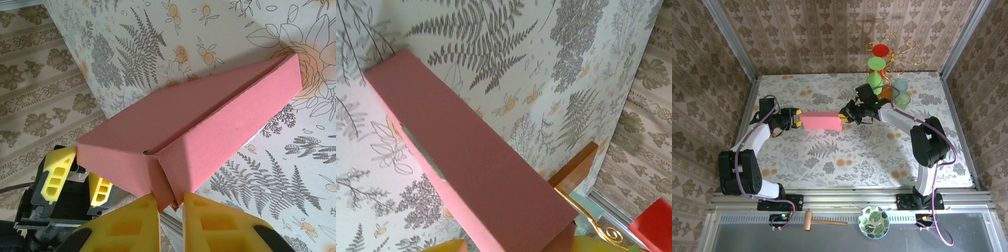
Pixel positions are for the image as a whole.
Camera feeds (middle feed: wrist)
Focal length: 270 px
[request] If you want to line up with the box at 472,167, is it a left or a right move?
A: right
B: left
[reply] B
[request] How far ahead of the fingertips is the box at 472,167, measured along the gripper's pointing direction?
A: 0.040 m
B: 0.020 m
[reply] B
